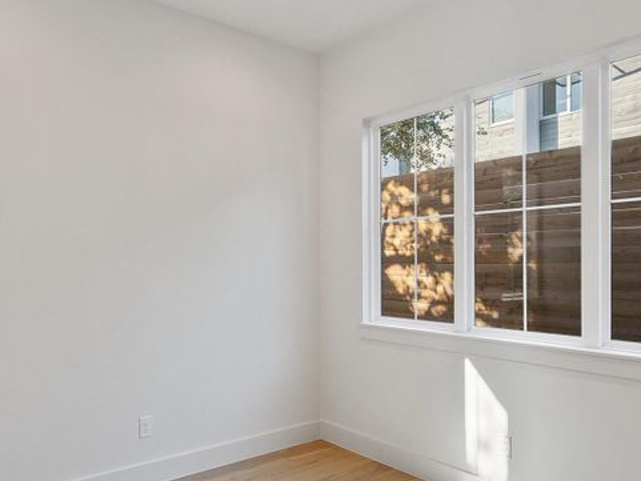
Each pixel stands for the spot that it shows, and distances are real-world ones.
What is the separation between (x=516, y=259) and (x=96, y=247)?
2.39m

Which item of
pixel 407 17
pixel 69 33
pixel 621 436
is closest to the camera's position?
pixel 621 436

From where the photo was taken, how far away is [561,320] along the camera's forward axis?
287 centimetres

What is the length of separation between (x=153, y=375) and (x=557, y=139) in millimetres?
2679

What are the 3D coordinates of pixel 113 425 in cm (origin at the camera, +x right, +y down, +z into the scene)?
(-123, 110, 305)

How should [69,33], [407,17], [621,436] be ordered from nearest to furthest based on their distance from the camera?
[621,436] → [69,33] → [407,17]

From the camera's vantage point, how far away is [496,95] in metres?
3.24

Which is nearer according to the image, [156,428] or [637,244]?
[637,244]

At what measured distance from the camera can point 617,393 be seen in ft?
8.38

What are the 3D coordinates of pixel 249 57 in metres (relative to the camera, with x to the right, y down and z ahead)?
(-0.51, -1.28, 3.81)

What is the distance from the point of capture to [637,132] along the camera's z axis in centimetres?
268

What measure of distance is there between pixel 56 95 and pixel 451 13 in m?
2.34

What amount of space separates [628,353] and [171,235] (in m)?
2.57

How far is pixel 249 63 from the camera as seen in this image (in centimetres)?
381

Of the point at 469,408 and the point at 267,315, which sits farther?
the point at 267,315

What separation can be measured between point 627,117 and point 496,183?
73cm

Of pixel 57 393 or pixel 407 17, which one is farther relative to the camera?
pixel 407 17

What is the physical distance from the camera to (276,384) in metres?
3.87

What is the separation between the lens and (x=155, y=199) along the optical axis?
3294mm

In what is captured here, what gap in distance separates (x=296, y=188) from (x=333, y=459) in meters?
1.97

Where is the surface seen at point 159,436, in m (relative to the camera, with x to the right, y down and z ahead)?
(-1.01, 1.22, 3.23)

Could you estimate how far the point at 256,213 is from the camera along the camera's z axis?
3817 millimetres

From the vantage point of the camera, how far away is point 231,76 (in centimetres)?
371
